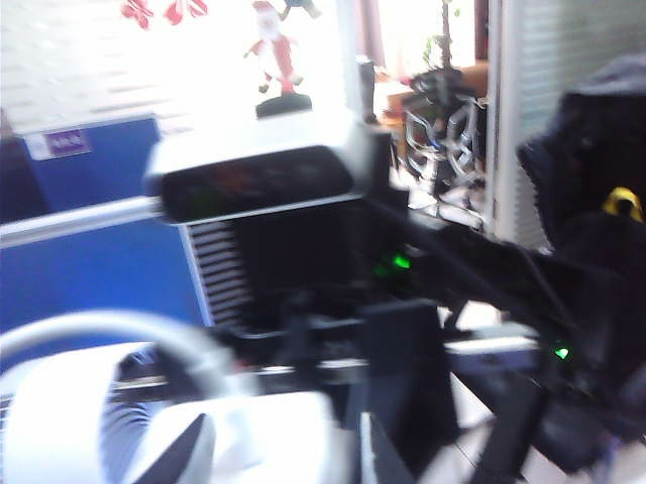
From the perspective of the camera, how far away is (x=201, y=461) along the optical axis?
8.7cm

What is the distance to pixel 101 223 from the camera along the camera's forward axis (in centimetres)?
62.7

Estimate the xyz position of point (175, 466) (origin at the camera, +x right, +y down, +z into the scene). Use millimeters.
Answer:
(-27, 38, 78)

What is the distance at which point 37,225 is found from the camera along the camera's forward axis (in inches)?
23.64

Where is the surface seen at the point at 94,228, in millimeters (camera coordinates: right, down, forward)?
(-322, -20, 625)

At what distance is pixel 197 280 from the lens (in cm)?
70.4

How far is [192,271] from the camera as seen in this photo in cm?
69.6

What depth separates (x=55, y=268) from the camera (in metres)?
0.62

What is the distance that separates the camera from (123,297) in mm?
674

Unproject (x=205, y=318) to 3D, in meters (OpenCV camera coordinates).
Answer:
(-0.201, 0.120, 0.732)

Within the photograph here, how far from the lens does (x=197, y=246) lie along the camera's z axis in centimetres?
70.7

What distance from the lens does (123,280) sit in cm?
66.4
